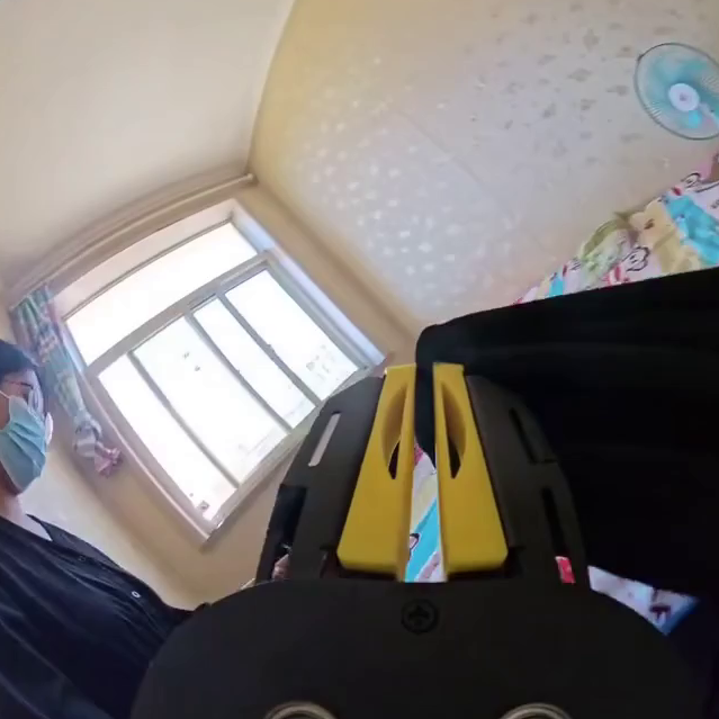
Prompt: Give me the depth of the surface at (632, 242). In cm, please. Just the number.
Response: 86

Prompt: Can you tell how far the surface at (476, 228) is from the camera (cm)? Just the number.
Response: 176

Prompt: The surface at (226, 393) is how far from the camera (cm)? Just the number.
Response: 225

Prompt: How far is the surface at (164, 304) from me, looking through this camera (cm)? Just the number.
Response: 238

